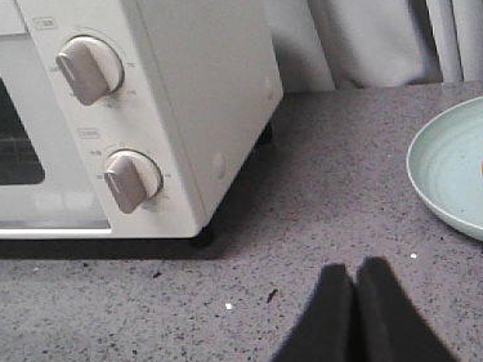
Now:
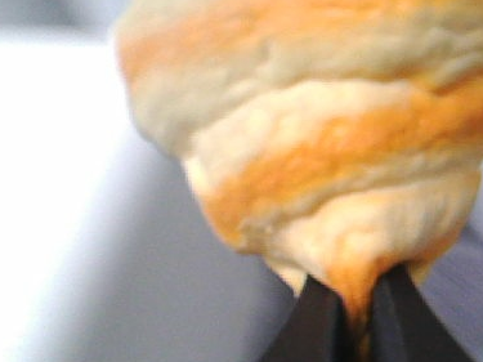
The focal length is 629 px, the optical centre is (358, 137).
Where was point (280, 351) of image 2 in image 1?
on the gripper
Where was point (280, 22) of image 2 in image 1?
out of view
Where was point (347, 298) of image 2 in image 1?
moved
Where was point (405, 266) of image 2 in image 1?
on the gripper
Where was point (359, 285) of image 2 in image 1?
moved
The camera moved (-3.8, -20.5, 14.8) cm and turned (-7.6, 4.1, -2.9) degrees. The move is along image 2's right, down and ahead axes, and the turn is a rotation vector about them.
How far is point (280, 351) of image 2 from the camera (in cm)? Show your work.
In image 1: it moves with the camera, so can't triangulate
Depth by eye ≈ 8.3 cm
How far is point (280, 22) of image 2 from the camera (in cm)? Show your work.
In image 1: out of view, so can't triangulate
Depth by eye ≈ 9.6 cm
